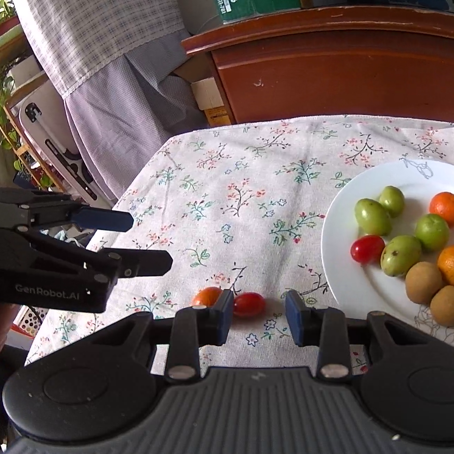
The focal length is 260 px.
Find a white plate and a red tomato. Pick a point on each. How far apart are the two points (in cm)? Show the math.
White plate: pixel (335, 224), depth ≈ 21.4 cm
Red tomato: pixel (249, 305), depth ≈ 19.0 cm
Offset across the image ≈ 9.5 cm
Depth offset = 21.4 - 19.0 = 2.4 cm
Total distance = √(offset across the image² + depth offset²) = √(9.5² + 2.4²) = 9.8 cm
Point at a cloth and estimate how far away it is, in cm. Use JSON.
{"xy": [247, 196], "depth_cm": 28.6}
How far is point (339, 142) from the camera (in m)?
0.294
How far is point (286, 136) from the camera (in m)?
0.333
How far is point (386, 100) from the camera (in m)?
0.281
